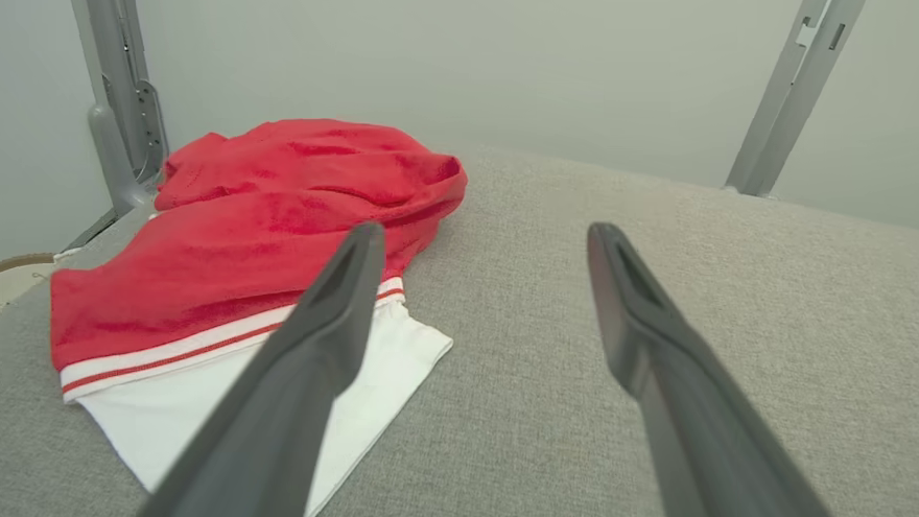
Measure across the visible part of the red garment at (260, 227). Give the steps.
True size ≈ 22.3 cm
Endpoints: (52, 300), (456, 160)
Size in pixels = sqrt((456 - 52)^2 + (300 - 160)^2) = 428 px
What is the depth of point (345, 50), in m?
0.79
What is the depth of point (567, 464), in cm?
22.9
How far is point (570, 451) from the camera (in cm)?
23.4
